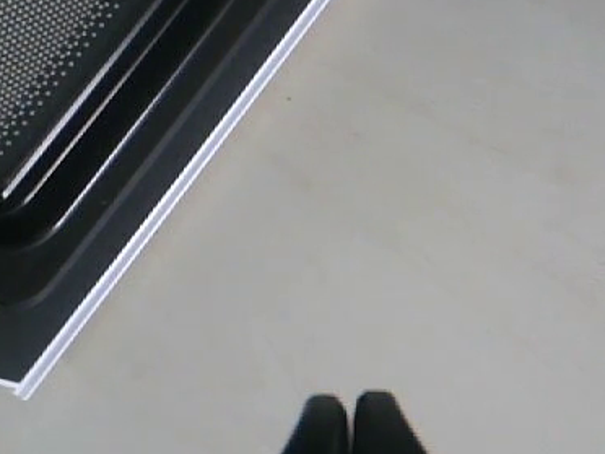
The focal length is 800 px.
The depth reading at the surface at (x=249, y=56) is 34 cm.
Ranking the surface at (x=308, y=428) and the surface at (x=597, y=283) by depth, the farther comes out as the surface at (x=597, y=283).
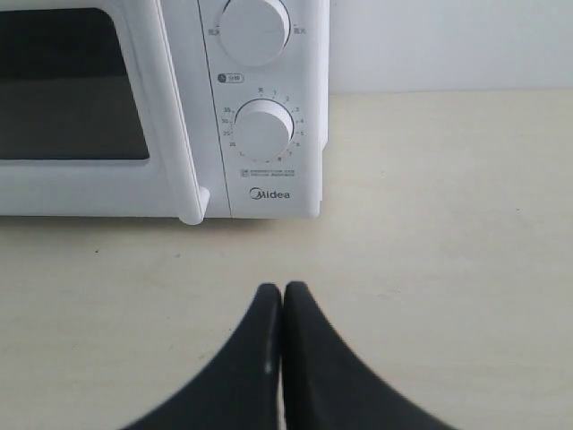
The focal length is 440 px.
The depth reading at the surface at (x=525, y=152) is 50 cm.
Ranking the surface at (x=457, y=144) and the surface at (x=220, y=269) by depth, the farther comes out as the surface at (x=457, y=144).
